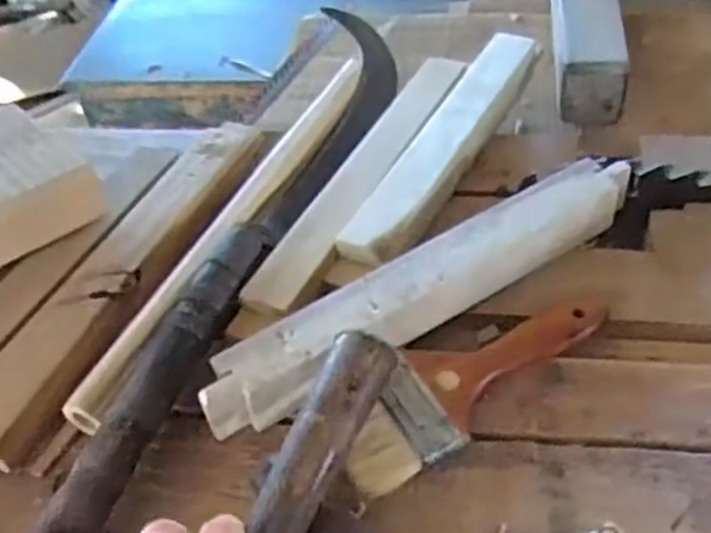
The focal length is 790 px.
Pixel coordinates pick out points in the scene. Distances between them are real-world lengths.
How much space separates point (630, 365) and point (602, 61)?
0.959 feet

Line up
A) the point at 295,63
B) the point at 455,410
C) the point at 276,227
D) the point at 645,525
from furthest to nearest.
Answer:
the point at 295,63 → the point at 276,227 → the point at 455,410 → the point at 645,525

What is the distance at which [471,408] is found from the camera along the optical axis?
0.441 metres

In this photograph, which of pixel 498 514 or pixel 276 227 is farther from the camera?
pixel 276 227

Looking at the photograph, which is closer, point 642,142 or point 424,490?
point 424,490

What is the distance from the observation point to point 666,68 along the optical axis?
724 millimetres

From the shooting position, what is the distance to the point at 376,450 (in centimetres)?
42.0

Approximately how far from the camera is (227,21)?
992 mm

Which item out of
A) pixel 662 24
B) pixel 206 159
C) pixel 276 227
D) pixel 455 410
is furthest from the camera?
pixel 662 24

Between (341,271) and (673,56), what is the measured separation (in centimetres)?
42.8

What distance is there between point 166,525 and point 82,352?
181mm

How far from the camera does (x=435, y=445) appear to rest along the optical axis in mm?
423

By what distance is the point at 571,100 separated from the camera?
0.657 meters

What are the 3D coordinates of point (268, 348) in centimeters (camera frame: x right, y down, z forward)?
(-4.9, 4.6, 44.6)

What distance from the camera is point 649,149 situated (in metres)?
0.604

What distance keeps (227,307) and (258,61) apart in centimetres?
49.2

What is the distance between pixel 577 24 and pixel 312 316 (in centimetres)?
38.7

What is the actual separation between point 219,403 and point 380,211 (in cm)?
17.3

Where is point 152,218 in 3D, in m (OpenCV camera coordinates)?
(-0.138, -0.033, 0.539)

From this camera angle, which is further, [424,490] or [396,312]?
[396,312]

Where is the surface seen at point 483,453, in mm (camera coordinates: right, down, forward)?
(69, 101, 427)

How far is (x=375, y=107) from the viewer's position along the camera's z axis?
2.079 ft

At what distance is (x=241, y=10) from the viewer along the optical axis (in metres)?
1.016
